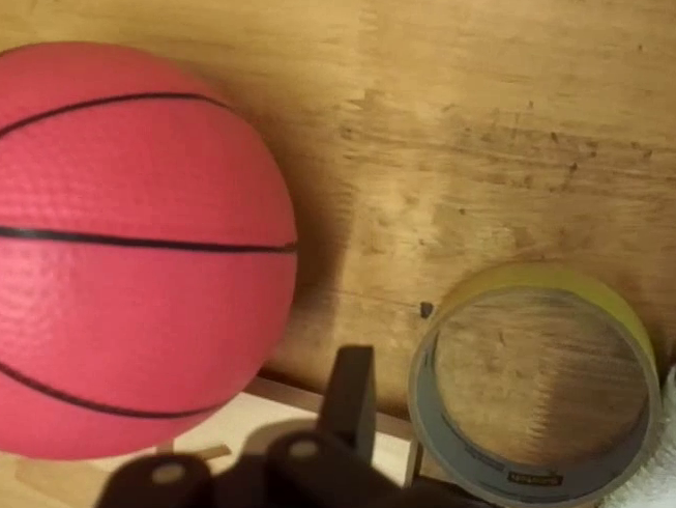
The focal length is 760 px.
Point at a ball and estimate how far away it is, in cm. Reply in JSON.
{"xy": [71, 249], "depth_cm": 17.0}
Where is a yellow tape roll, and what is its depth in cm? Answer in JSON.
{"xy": [537, 482], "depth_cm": 26.6}
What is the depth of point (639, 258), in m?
0.243
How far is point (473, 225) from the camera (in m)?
0.252
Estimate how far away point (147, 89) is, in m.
0.188
